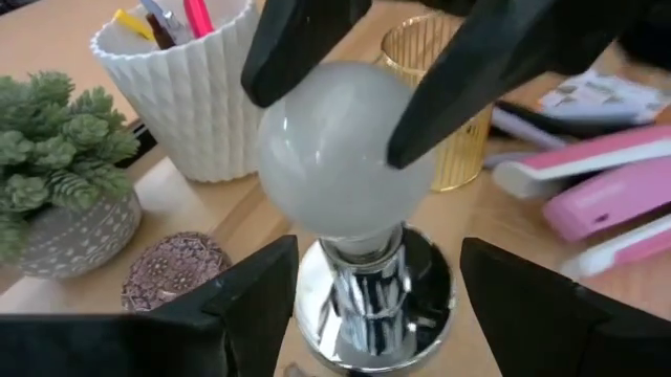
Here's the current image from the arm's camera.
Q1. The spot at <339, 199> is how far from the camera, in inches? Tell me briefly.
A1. The spot at <339, 199> is at a depth of 3.9 in.

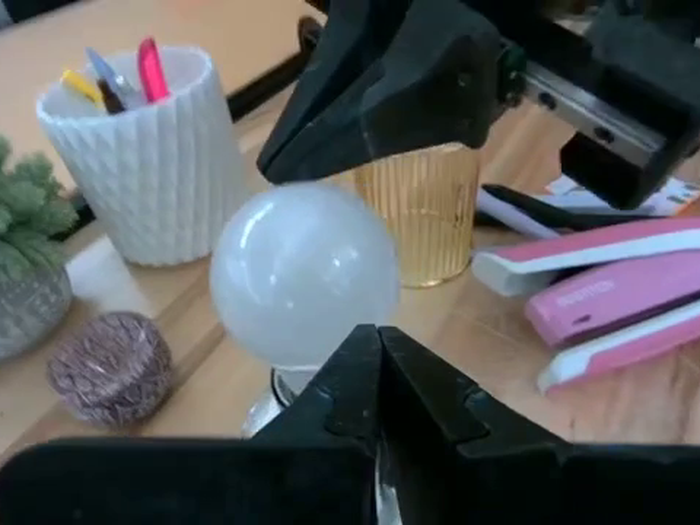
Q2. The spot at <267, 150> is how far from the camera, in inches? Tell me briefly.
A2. The spot at <267, 150> is at a depth of 6.4 in.

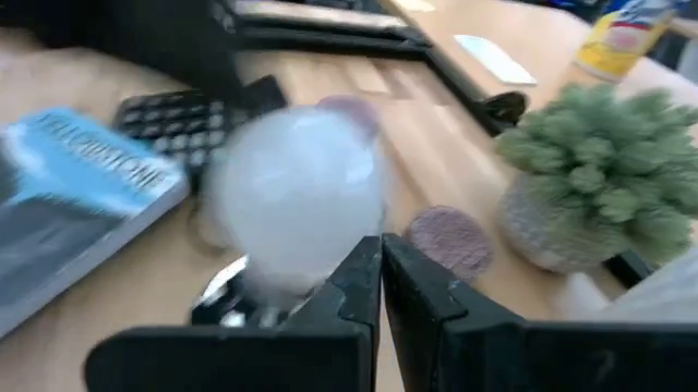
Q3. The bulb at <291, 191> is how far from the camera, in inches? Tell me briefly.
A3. The bulb at <291, 191> is at a depth of 4.5 in.

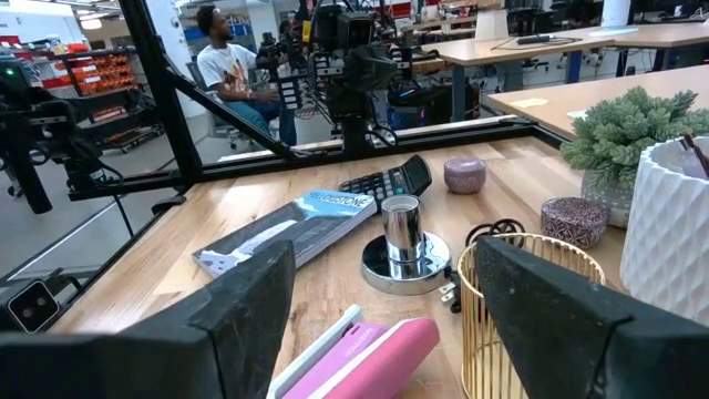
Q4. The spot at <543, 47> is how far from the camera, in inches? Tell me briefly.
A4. The spot at <543, 47> is at a depth of 81.9 in.

